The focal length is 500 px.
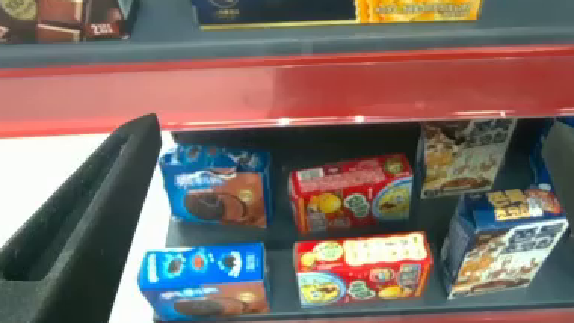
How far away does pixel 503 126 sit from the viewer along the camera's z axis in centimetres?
53.5

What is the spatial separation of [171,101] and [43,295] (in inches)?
8.09

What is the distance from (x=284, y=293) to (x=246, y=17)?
38.7cm

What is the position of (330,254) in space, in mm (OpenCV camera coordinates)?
(45, 98, 519)

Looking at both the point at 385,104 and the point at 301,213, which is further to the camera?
the point at 301,213

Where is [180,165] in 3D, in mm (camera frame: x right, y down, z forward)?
(-124, 5, 587)

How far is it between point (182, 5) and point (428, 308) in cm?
43.4

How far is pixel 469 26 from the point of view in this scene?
0.867ft

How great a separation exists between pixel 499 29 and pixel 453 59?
0.033 meters

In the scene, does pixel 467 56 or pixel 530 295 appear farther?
pixel 530 295

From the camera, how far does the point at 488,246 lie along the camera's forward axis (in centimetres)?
48.5

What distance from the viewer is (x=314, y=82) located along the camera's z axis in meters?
0.266

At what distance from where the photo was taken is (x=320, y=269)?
0.512 metres

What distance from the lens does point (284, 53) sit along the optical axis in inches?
10.47

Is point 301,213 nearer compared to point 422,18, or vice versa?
point 422,18

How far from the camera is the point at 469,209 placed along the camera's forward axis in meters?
0.476

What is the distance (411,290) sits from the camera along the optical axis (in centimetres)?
54.5

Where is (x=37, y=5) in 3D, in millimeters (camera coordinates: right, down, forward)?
(-128, -80, 260)

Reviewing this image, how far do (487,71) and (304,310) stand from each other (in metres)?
0.390

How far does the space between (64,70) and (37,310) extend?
0.221m

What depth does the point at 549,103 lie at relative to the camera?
0.271 m
